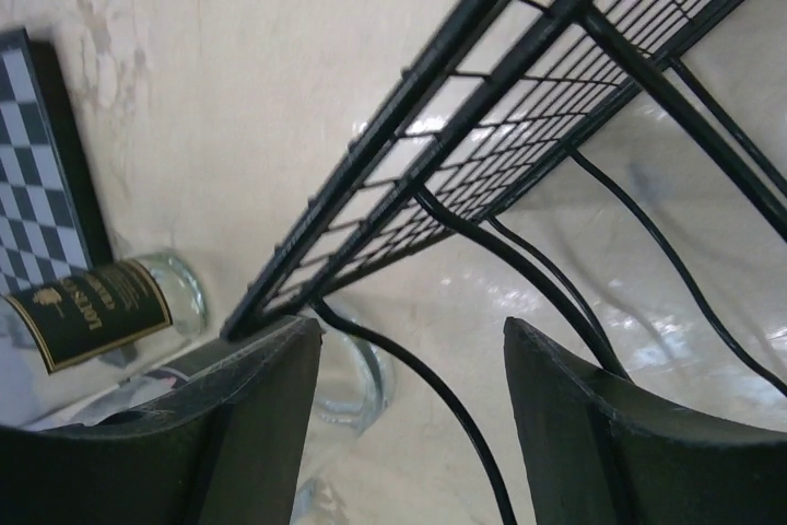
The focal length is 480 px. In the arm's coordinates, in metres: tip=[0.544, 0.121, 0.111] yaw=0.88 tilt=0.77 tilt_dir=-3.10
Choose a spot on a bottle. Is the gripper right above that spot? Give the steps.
Bottle: pixel (26, 339)
Going straight down, the gripper lands at: (515, 280)
Gap right in the image ≈ -0.254 m
Gap up in the image ≈ -0.049 m
Image right, in the arm's axes = (cos(yaw), sin(yaw)) = (cos(0.88), sin(0.88)) = (0.637, 0.771)
Image up, in the arm's axes = (-sin(yaw), cos(yaw)) = (-0.771, 0.637)
Move = gap right · image right + gap up · image up = -0.254 · (0.637, 0.771) + (-0.049) · (-0.771, 0.637) = (-0.124, -0.227) m
New position = tip + move = (0.544, 0.121) + (-0.124, -0.227) = (0.420, -0.106) m
Length of the move = √((-0.124)² + (-0.227)²) = 0.259 m
Lined up (within 0.02 m)? 0.259 ≥ 0.02, so no
